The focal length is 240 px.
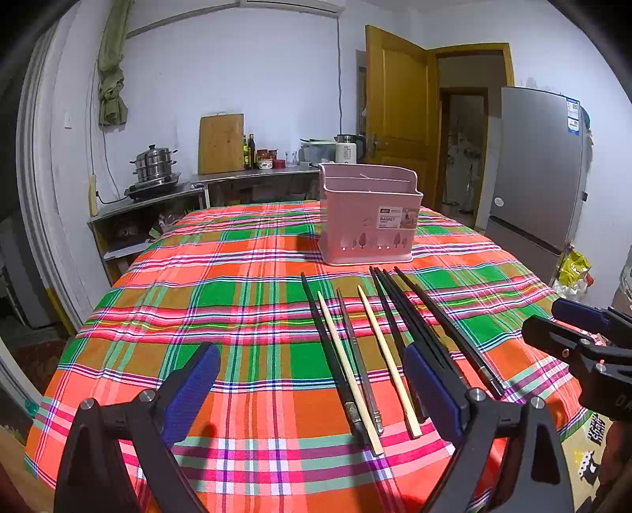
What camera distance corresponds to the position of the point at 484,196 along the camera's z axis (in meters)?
2.450

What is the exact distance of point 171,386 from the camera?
69mm

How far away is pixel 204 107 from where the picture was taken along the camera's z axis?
1.282 metres

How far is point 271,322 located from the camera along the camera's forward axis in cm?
25.1

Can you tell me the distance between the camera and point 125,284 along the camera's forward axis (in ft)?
0.975

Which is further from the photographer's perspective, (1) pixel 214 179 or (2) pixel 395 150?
(2) pixel 395 150

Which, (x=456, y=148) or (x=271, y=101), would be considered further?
(x=456, y=148)

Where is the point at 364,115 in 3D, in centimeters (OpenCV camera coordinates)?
(38.6, -120.5, 150.5)

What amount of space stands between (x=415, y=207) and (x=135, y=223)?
1526mm

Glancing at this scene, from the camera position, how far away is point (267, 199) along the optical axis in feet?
5.583

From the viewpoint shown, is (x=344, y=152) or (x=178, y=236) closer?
(x=178, y=236)

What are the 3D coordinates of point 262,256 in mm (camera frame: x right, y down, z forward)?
(-79, -31, 373)

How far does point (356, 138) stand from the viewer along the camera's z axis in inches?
55.49

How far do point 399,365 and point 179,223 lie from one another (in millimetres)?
619

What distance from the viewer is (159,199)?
3.455ft

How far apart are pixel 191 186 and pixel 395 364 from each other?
4.468 ft

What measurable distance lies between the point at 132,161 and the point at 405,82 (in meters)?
2.067
